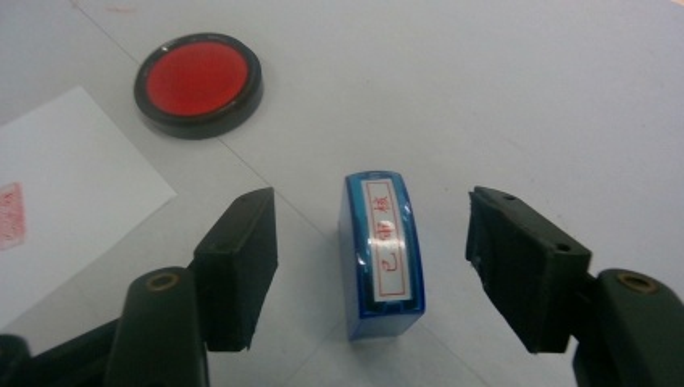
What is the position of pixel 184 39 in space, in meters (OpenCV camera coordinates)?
(-0.092, -0.090, 0.205)

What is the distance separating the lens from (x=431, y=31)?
0.231 meters

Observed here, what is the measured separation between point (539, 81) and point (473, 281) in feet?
0.446

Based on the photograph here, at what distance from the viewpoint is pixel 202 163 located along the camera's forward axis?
0.595 feet

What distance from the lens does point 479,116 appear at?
0.651 feet

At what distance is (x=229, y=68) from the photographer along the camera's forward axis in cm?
19.5

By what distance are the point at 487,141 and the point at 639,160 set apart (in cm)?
8.1

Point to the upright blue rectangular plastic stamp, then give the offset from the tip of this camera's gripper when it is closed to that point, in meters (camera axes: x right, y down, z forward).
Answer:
(383, 250), offset (0.004, 0.011, -0.007)

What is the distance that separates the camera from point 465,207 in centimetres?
17.2

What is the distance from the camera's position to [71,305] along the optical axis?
0.148 metres

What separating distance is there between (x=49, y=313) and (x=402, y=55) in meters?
0.225

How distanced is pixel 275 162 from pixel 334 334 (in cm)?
9.0

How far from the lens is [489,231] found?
3.47 inches

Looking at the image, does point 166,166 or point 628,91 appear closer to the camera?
point 166,166

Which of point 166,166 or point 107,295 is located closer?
point 107,295

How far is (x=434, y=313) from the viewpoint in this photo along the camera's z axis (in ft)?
0.489

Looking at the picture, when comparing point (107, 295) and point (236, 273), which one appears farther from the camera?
point (107, 295)

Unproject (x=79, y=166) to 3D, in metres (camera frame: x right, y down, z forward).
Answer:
(-0.135, -0.013, 0.180)
